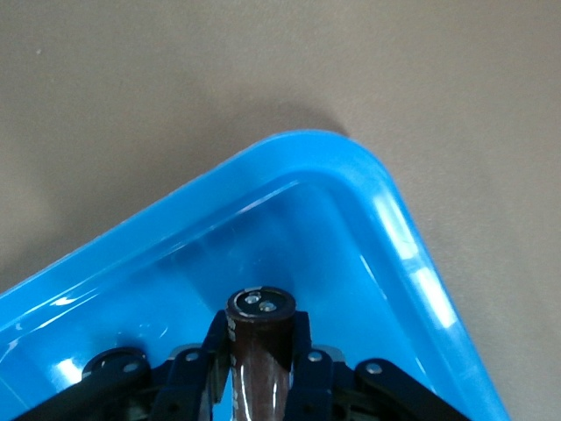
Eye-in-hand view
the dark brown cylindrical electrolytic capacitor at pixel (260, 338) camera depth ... 134 mm
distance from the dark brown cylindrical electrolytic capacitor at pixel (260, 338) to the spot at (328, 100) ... 102 mm
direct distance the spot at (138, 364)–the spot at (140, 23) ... 132 mm
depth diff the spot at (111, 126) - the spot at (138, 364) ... 42 mm
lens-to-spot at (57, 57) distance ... 146 mm
